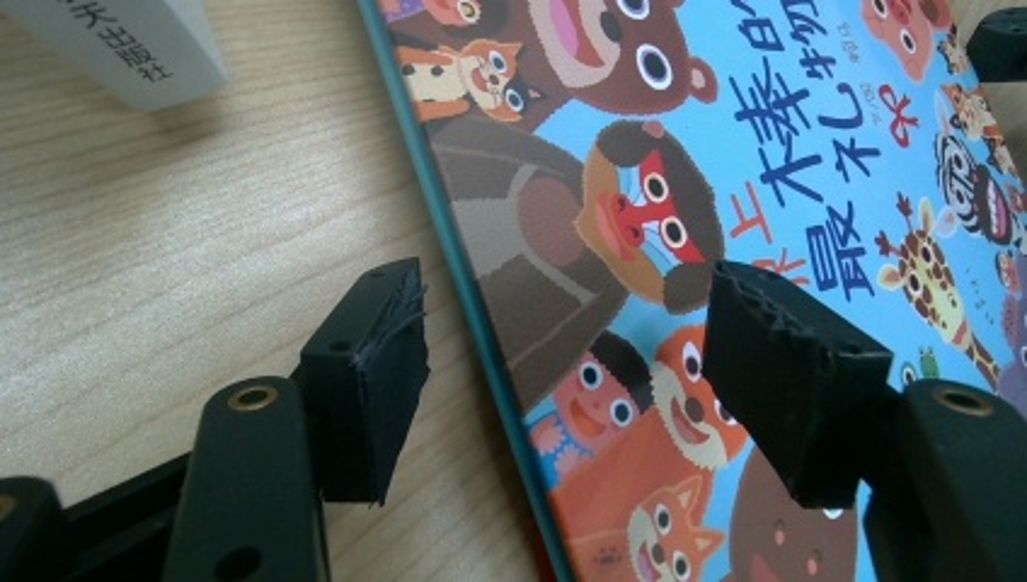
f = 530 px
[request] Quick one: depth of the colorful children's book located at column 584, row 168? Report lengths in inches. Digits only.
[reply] 4.6
